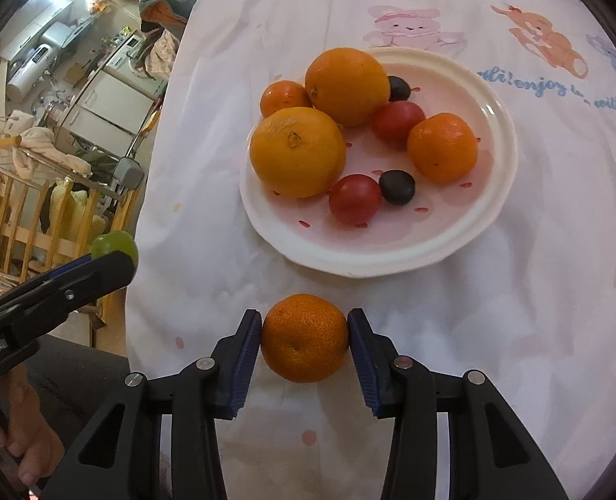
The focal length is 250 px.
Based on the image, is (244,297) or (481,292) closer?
(481,292)

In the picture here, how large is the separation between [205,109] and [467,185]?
0.279m

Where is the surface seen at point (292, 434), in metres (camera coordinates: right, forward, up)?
(-0.009, 0.124, -0.113)

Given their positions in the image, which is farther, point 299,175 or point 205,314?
point 205,314

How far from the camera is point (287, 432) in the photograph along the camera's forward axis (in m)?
0.126

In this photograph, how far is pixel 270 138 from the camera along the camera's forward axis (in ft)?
0.461

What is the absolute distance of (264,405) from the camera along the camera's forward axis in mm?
140

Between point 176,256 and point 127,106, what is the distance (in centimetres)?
259.8

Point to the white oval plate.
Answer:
(355, 266)

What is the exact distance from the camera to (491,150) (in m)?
0.113

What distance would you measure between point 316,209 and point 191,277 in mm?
118

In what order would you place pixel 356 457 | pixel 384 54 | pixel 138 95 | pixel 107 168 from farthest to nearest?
pixel 138 95
pixel 107 168
pixel 384 54
pixel 356 457

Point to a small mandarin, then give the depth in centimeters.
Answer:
(305, 338), 10.8 centimeters

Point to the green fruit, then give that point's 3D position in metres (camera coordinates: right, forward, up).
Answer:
[114,244], at (-0.102, 0.105, 0.003)

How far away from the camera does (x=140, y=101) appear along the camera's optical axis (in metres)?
1.790

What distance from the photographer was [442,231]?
11.9 cm

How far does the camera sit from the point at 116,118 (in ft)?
5.256

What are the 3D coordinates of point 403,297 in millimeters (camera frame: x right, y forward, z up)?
(52, 129, -26)

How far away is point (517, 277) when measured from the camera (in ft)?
0.331

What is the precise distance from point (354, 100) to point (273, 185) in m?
0.079
